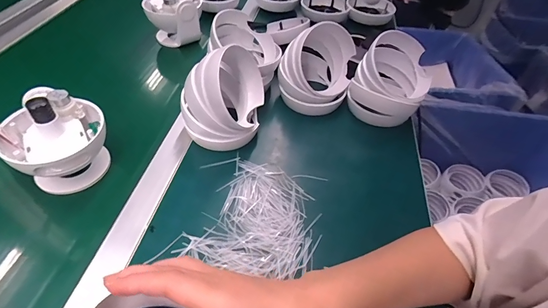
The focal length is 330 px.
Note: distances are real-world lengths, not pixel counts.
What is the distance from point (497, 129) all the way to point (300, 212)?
80.0 centimetres

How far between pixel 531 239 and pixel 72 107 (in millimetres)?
500

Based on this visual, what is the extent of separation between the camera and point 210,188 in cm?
44.6

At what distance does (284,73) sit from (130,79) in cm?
103.2

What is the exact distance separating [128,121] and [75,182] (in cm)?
105.8

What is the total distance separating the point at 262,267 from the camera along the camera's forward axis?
1.199 feet

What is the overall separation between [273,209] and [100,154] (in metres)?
0.262

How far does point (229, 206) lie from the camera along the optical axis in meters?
0.420

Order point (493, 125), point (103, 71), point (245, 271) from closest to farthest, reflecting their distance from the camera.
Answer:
point (245, 271), point (493, 125), point (103, 71)

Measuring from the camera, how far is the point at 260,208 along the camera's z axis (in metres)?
0.419

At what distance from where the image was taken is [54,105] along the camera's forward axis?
411mm

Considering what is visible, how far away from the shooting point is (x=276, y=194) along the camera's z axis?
1.443ft

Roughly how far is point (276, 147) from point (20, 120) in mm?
338

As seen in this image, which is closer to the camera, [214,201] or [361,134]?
[214,201]

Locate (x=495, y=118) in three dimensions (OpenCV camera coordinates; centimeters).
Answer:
(61.9, -9.9, 92.0)

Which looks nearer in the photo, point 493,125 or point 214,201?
point 214,201

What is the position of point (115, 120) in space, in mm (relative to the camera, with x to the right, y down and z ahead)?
(-671, -142, 1398)

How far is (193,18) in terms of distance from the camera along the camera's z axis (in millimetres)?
663

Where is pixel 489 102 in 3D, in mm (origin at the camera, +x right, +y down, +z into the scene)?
(613, -147, 936)

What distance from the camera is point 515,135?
94.0 centimetres

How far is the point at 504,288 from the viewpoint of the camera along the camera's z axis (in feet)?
0.873

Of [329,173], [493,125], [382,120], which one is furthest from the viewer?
[493,125]

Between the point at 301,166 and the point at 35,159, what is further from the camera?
the point at 301,166
